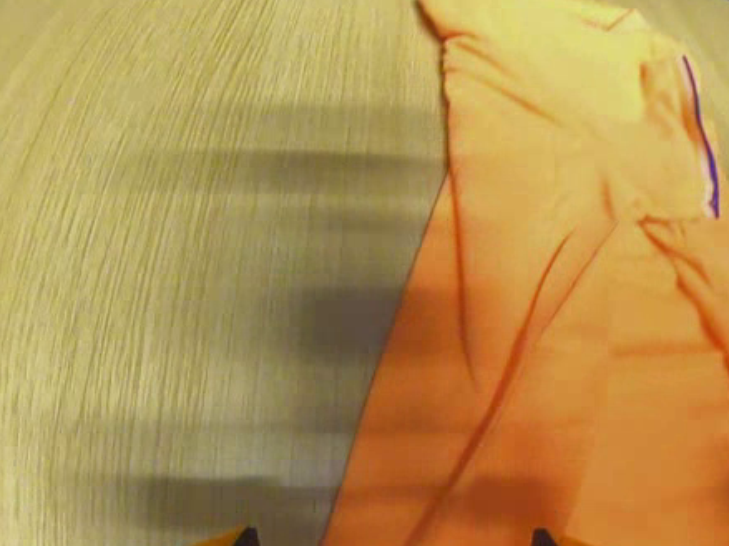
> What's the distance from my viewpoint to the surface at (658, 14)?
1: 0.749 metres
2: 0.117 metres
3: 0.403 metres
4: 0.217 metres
3: 0.403 metres
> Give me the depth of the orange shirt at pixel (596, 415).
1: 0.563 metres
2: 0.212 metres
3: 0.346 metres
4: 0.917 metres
2: 0.212 metres
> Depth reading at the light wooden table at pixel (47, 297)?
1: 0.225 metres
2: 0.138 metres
1: 0.225 metres
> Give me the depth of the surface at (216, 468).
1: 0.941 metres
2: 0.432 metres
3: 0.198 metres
3: 0.198 metres
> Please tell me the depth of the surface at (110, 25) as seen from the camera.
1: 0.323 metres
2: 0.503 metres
1: 0.323 metres
